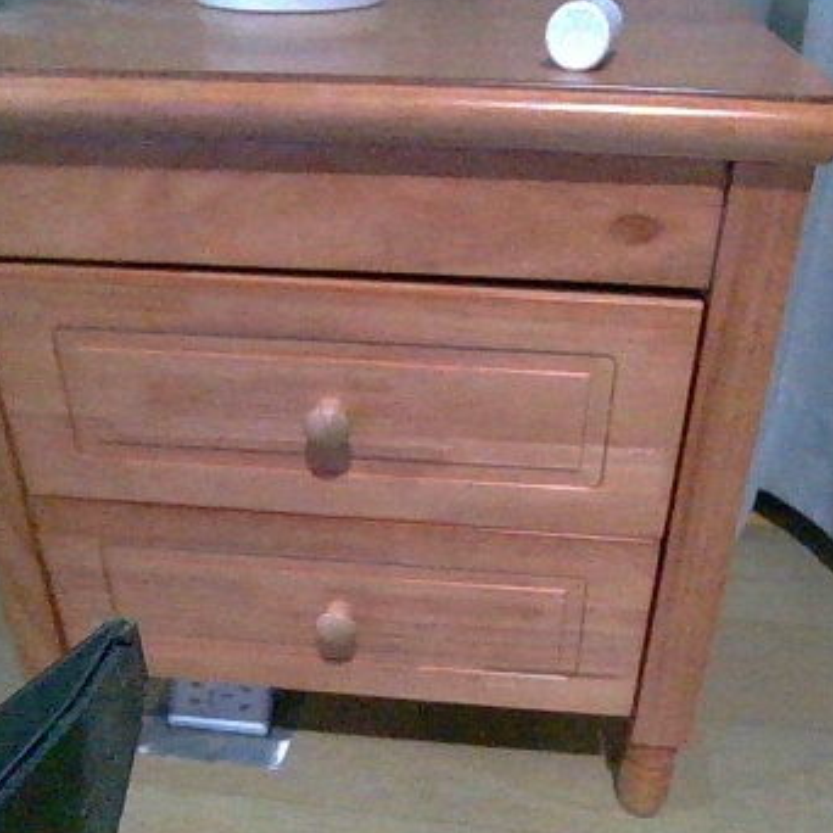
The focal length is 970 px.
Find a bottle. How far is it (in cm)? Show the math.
Location: (580, 32)
Opposite edges: (546, 34), (617, 34)
Apparent size = 617 - 546 = 71 px
Physical size ≈ 3.2 cm
Depth = focal length * physical size / apparent size = 970 * 3.2 / 71 = 43.7 cm
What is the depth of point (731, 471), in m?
0.520
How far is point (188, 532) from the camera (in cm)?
58.0
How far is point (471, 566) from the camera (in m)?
0.572
